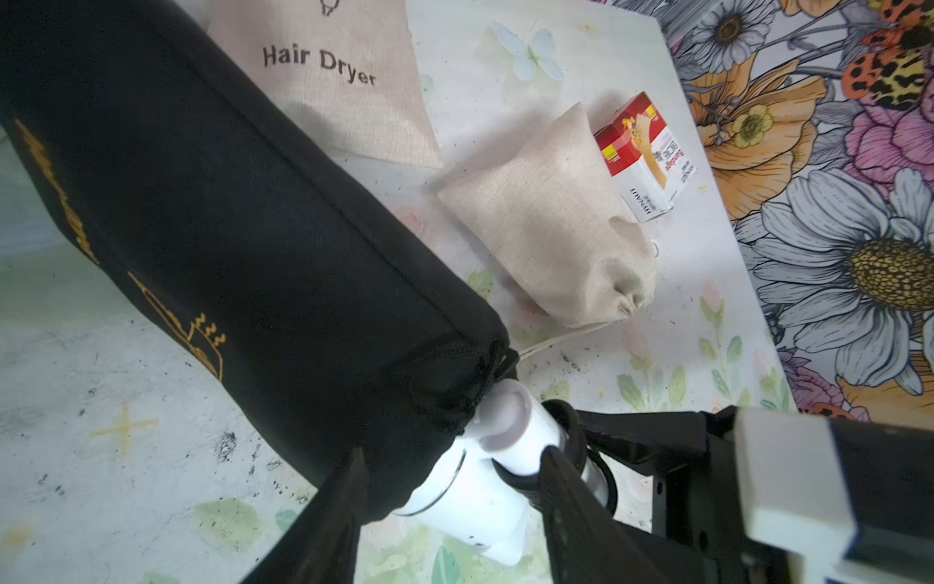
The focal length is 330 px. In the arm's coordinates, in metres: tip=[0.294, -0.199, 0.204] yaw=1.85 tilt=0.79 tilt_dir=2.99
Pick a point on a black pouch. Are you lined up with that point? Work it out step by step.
Black pouch: pixel (227, 202)
Where the gripper would land, going straight down: (413, 436)
Error right in the picture ~ -0.078 m
Error up in the picture ~ 0.089 m
Picture right, in the arm's axes = (cos(yaw), sin(yaw)) = (cos(1.85), sin(1.85)) = (-0.276, 0.961)
Picture up, in the arm's axes = (-sin(yaw), cos(yaw)) = (-0.961, -0.276)
Move = error right * picture right + error up * picture up = -0.078 * (-0.276, 0.961) + 0.089 * (-0.961, -0.276) = (-0.064, -0.100) m
Target = tip + move = (0.294, -0.199) + (-0.064, -0.100) = (0.230, -0.299) m
Length of the move = sqrt((-0.064)**2 + (-0.100)**2) = 0.119 m
Lined up (within 0.02 m)? 0.119 >= 0.02, so no
